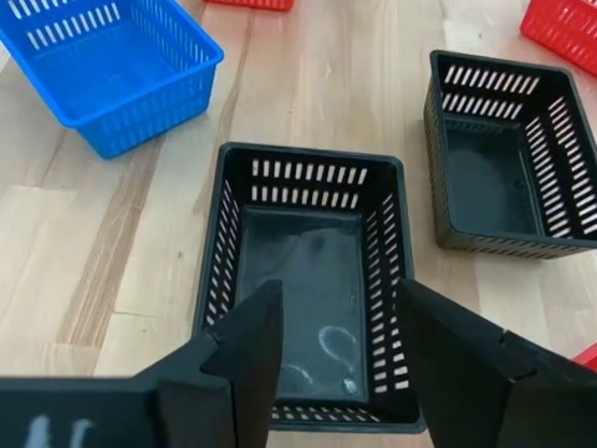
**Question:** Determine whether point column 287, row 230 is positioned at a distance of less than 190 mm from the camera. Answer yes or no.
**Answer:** no

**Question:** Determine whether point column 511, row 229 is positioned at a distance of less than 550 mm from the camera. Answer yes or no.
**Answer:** yes

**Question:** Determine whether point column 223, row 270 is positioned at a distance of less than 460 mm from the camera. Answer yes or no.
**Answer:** yes

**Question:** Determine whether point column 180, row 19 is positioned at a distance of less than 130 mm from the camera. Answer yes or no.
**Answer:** no

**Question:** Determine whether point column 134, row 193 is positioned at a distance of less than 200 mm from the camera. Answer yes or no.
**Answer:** no

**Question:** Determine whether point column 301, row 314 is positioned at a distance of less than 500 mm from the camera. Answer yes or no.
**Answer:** yes

